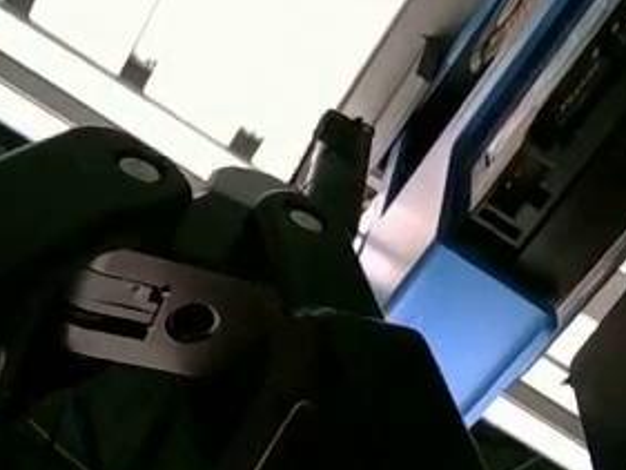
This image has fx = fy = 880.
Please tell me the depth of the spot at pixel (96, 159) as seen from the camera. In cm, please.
That's 10.5 centimetres.
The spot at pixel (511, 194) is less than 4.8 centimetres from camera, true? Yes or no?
No
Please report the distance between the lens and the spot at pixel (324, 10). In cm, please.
Approximately 26.7 centimetres.
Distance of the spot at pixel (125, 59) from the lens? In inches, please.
Its depth is about 11.3 inches.
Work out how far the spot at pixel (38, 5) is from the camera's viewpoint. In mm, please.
It's roughly 284 millimetres from the lens.
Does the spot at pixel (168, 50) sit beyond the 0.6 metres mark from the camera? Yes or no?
No
